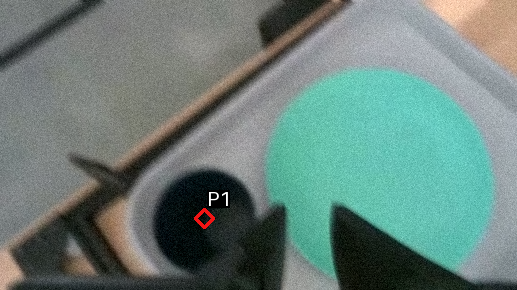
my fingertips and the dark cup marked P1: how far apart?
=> approx. 254 millimetres
